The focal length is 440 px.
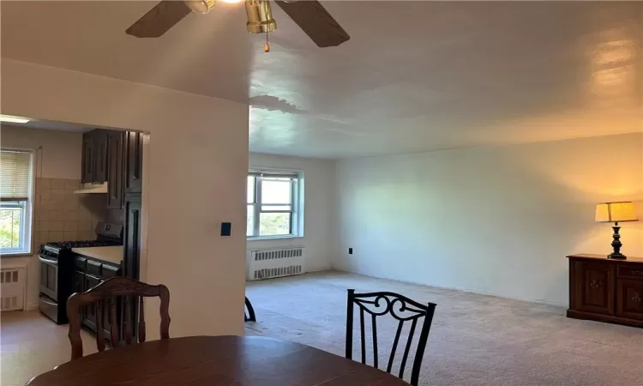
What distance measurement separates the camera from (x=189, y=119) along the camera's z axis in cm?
338

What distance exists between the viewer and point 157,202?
126 inches

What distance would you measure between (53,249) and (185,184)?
2432 mm

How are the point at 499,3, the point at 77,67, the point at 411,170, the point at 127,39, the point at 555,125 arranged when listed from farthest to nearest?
the point at 411,170
the point at 555,125
the point at 77,67
the point at 127,39
the point at 499,3

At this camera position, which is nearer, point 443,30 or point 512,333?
point 443,30

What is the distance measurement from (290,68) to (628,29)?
1821 millimetres

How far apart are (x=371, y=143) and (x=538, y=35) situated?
13.3 feet

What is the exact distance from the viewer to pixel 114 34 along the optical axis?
2.22 m

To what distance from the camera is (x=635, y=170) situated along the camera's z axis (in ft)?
16.9

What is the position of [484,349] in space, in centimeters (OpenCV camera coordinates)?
(147, 141, 399)

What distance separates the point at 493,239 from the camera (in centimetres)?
642

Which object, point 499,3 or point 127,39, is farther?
point 127,39

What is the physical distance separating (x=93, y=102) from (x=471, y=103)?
9.42ft

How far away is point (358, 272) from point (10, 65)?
261 inches

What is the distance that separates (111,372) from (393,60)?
2.11 meters

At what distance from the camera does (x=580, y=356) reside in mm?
3834

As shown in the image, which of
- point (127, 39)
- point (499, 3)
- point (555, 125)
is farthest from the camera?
point (555, 125)

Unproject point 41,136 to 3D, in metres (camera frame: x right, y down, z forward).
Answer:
(-3.45, -0.69, 5.46)

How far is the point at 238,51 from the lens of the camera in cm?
246

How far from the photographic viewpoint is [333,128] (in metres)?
4.98

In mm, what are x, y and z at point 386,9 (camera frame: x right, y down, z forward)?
(280, -793, 1920)

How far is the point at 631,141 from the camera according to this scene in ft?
17.0

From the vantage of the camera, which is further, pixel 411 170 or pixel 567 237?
pixel 411 170
